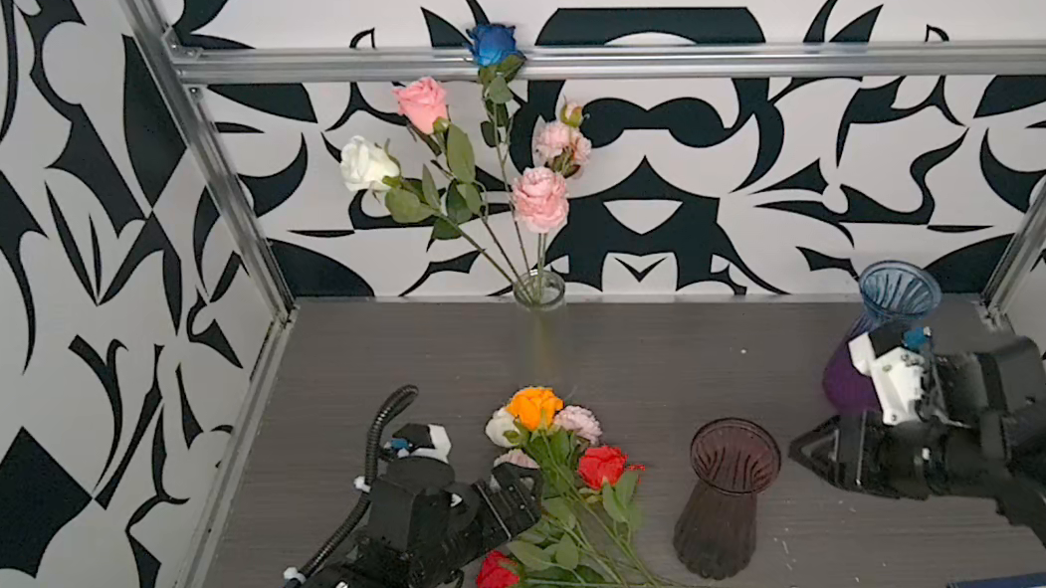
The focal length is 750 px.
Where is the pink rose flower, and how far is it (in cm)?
(426, 101), 84.2 cm
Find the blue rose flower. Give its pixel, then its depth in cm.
(496, 47), 88.2 cm
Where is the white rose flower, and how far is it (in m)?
(366, 164), 0.766 m
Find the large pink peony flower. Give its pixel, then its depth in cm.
(539, 195), 88.1 cm
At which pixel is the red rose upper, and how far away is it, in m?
(601, 467), 0.978 m
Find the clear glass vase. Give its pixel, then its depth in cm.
(537, 289), 99.9 cm
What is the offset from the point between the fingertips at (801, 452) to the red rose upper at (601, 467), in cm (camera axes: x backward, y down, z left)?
-27.2, 4.6, 19.0
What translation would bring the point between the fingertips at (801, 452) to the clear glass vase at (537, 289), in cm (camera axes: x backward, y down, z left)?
-29.3, -18.7, 27.4
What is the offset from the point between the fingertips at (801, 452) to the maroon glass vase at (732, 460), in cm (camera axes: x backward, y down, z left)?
-13.9, 2.3, 4.1
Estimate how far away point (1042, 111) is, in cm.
104.1
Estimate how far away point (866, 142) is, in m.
1.080
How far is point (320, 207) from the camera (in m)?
1.153
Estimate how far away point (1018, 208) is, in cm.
116.6
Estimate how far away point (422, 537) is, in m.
0.623
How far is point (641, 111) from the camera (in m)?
1.030
